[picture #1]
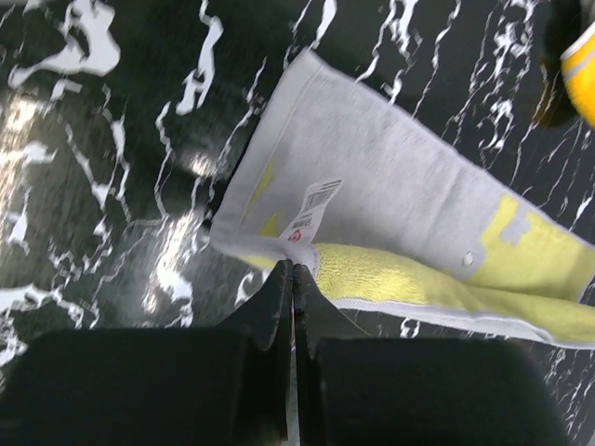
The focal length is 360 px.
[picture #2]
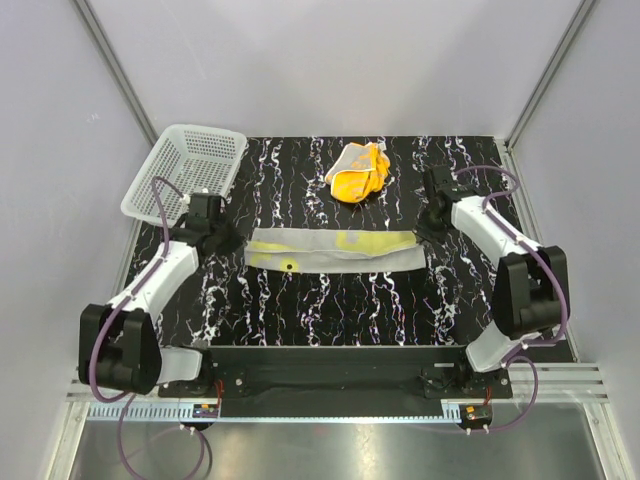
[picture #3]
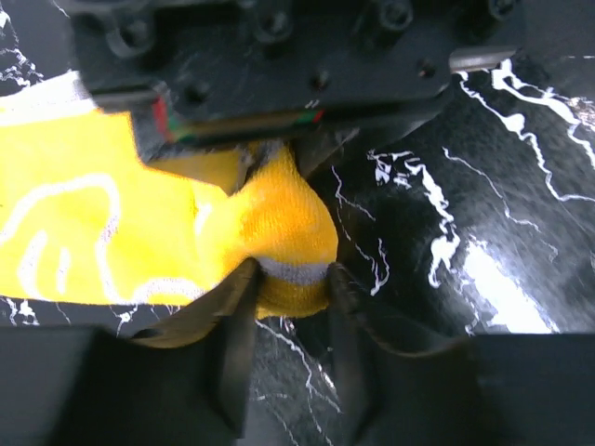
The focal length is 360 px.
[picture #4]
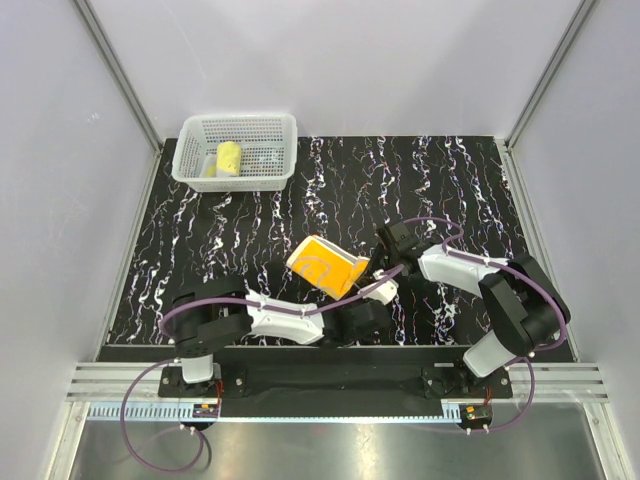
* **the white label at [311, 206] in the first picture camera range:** 25.1 cm
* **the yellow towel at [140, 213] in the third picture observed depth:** 18.8 cm
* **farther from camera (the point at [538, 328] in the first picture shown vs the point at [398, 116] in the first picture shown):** the point at [538, 328] in the first picture shown
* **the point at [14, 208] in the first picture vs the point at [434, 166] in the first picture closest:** the point at [14, 208] in the first picture
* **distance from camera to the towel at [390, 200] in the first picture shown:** 27.8 cm
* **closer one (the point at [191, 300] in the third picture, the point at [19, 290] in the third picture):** the point at [191, 300] in the third picture
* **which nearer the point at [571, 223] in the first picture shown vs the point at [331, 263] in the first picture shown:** the point at [331, 263] in the first picture shown
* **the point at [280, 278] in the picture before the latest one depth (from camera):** 13.9 cm
